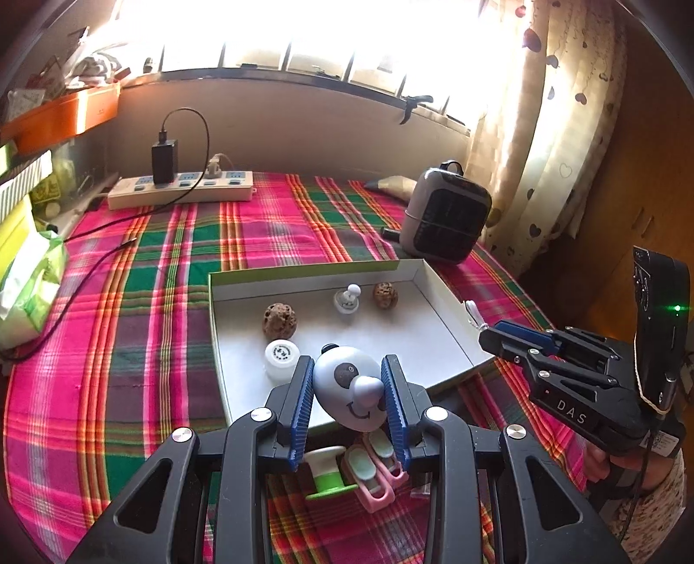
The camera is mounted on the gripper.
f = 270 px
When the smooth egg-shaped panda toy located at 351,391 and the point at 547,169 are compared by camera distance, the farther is the point at 547,169.
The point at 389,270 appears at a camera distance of 0.300 m.
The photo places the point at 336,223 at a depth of 0.397 m.
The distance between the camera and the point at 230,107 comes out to 0.413 m.
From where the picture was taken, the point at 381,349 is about 0.243 m away.
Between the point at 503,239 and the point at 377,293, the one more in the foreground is the point at 377,293.
